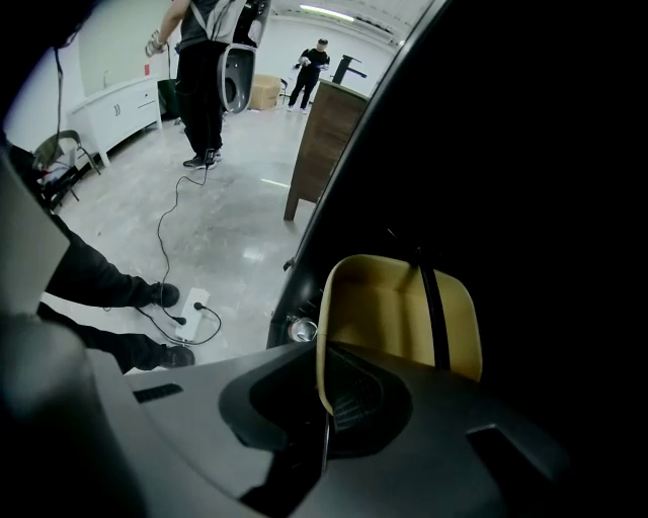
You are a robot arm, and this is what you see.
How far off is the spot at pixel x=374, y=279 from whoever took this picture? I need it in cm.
13.8 cm
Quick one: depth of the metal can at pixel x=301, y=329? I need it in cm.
34.5 cm
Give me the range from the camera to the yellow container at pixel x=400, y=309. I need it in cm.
13.9 cm
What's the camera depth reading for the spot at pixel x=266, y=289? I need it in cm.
74.1 cm
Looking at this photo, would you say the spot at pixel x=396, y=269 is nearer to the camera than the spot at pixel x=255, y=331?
yes
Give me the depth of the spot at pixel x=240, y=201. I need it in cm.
92.9 cm
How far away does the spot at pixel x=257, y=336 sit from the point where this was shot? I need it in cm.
62.8 cm
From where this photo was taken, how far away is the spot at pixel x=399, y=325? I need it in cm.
13.5 cm
